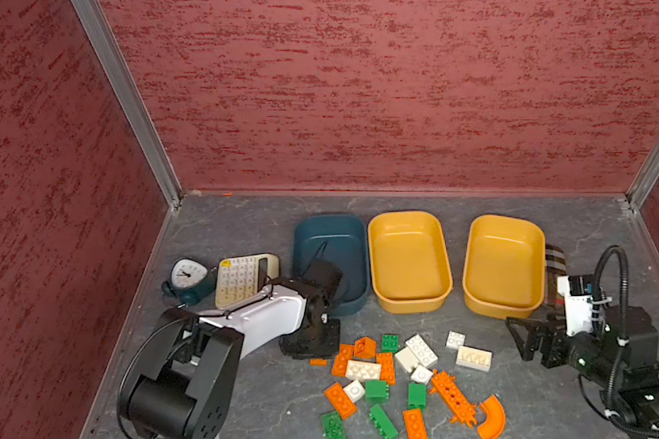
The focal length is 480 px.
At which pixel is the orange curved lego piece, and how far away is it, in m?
(492, 427), 0.861 m
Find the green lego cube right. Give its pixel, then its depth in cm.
(416, 394), 87.9 cm
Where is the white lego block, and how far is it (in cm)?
(406, 355), 94.4 cm
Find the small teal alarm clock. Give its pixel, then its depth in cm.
(189, 282), 101.9 cm
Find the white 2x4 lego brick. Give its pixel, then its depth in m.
(416, 351), 0.948 m
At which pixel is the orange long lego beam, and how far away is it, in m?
(444, 386), 0.904 m
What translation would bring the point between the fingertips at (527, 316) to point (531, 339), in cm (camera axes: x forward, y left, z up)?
-9.9, 2.4, -1.9
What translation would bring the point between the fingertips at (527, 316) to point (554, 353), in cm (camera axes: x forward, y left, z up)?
-9.7, -1.2, -4.1
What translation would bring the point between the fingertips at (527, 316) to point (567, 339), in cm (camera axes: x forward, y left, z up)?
-10.1, -3.0, -1.9
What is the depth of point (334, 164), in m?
1.20
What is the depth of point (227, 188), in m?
1.30
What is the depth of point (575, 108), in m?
1.08
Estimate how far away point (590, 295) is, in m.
0.71
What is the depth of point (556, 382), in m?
0.93
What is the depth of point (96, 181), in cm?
95.2
